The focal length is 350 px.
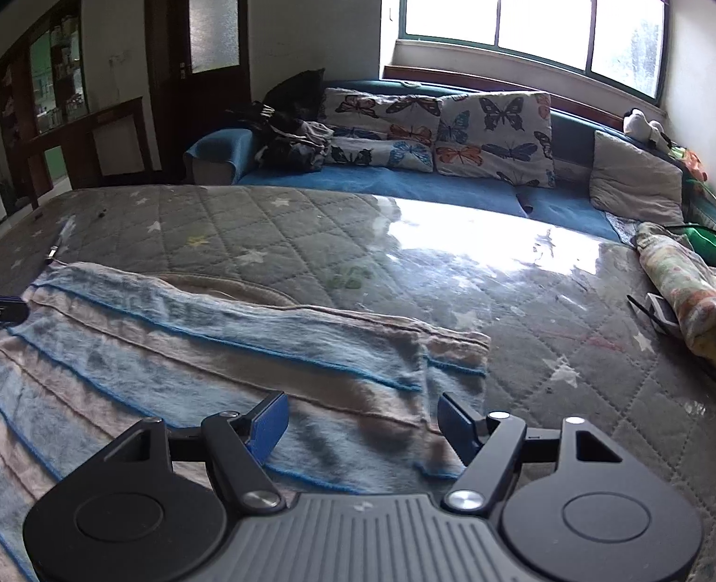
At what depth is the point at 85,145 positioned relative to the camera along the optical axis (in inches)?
83.02

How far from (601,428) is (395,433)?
4.96 inches

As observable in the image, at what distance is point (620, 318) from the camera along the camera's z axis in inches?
9.11

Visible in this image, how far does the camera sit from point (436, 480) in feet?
0.446

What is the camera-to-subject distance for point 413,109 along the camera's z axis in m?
1.490

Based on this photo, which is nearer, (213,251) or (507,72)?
(213,251)

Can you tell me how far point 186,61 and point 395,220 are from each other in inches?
105.46

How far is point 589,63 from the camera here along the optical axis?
1701mm

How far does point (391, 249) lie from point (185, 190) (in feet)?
1.041

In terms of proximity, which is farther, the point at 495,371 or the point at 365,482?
the point at 495,371

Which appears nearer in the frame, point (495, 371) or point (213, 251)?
point (495, 371)

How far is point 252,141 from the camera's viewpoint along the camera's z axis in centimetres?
131.6

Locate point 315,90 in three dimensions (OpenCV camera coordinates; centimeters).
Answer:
(-22.1, -103.3, 157.2)

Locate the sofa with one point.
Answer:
(410, 186)

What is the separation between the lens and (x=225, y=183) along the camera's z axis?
1241 millimetres

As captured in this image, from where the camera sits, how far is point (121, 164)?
2.261 metres

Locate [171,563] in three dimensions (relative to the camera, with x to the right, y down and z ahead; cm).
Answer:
(-2.9, 4.0, 3.5)

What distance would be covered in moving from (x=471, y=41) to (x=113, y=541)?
277.4cm
